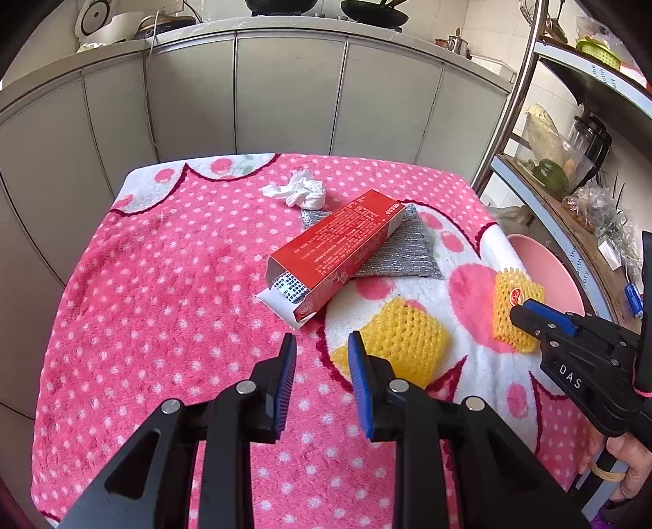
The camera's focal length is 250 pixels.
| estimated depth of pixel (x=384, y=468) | 11.3 cm |
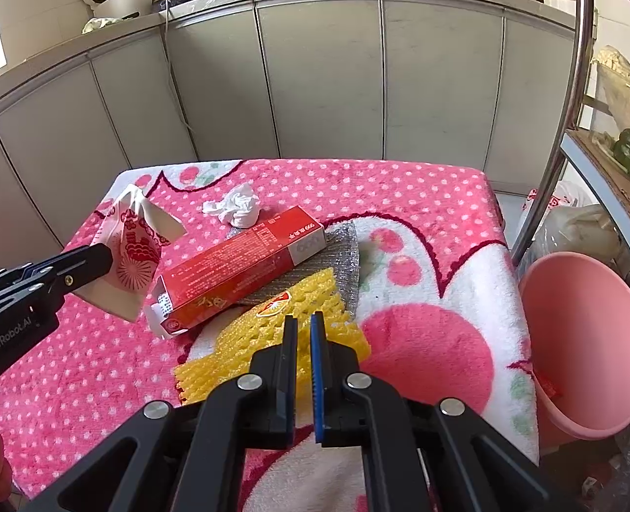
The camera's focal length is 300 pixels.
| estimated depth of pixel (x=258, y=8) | 70.7 cm |
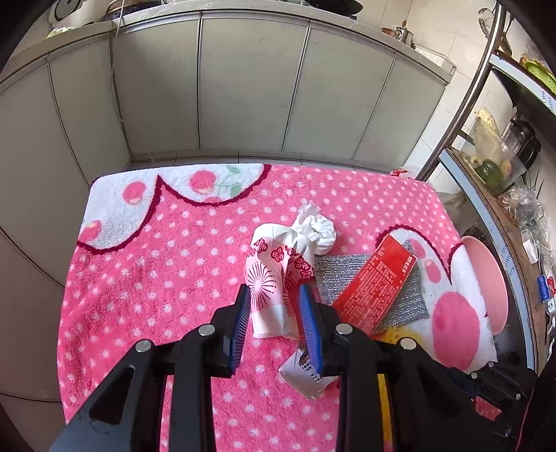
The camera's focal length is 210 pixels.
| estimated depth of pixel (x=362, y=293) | 15.4 cm |
